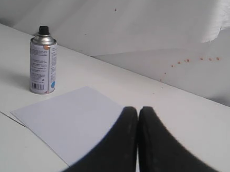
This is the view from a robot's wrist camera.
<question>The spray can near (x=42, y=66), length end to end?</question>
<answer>Measured along its longest side, the spray can near (x=42, y=66) is about 0.166 metres.</answer>
